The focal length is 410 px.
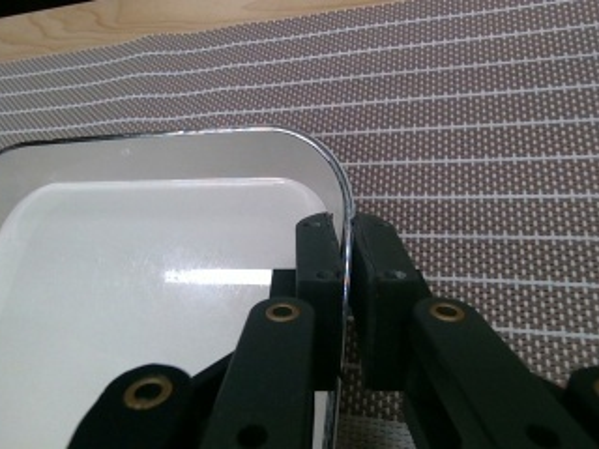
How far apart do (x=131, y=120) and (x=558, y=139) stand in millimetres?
162

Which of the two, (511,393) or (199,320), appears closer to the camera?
(511,393)

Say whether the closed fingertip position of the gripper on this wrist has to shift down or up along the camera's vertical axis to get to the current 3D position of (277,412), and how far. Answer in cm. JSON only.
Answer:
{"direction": "down", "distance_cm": 1.6}

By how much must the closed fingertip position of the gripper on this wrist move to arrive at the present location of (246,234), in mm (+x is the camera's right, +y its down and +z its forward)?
(-27, -3, 7)

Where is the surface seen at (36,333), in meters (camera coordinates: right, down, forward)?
(-0.086, 0.036, 0.133)

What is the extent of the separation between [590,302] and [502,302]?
0.02 m

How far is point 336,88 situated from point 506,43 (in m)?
0.06

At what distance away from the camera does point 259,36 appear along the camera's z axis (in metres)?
0.18

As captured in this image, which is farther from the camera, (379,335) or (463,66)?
(463,66)

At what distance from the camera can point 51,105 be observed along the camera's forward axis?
0.657 feet

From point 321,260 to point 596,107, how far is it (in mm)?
101

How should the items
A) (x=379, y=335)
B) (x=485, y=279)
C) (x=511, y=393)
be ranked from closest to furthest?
(x=511, y=393)
(x=379, y=335)
(x=485, y=279)

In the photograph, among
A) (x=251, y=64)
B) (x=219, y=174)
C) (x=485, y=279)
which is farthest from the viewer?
(x=251, y=64)

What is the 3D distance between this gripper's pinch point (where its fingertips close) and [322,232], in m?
0.02

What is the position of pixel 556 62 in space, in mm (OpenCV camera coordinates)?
(83, -52, 129)

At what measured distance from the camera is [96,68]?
20.3 centimetres

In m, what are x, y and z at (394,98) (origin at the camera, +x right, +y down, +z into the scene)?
(0.033, -0.044, 0.142)

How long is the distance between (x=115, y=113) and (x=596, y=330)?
0.19 m

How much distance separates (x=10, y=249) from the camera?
0.16m

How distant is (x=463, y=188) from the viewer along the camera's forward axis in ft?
0.40

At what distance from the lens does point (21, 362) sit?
0.13m

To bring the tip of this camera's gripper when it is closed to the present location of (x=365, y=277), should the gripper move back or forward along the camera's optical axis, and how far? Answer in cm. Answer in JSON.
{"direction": "back", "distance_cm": 3.5}

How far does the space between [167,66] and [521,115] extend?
14.9 centimetres

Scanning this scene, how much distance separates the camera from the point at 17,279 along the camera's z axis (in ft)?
0.50

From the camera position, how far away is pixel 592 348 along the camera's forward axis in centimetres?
9.5

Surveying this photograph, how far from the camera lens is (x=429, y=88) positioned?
0.14 m

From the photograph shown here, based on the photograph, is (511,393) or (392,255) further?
(392,255)
